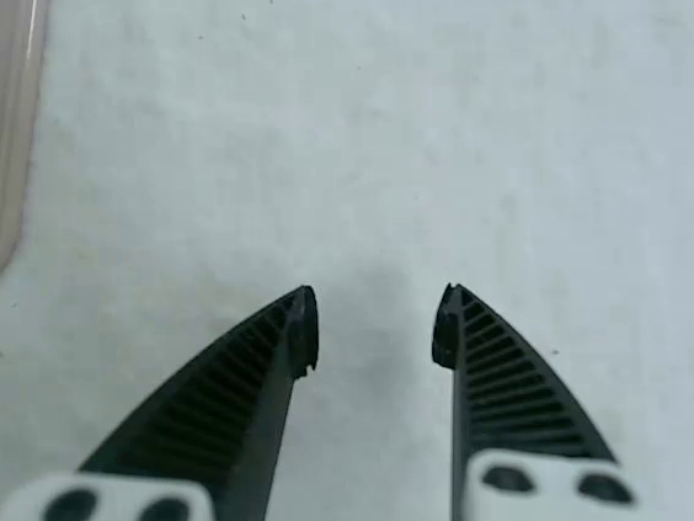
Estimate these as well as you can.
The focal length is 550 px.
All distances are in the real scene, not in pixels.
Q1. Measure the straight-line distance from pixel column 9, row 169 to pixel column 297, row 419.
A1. Roughly 132 mm.

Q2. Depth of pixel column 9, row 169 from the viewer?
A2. Roughly 191 mm.

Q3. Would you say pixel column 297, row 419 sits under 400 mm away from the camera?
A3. Yes.

